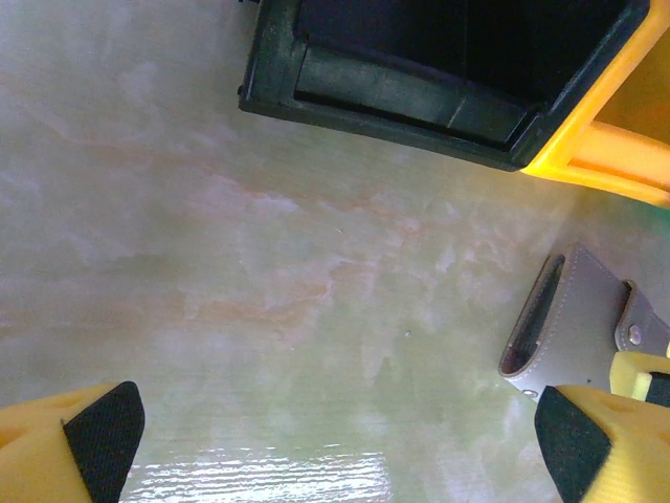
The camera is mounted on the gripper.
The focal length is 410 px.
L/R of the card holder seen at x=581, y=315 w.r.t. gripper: right
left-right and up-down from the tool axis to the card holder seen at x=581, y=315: 4.5 inches to the right, 2.0 inches down
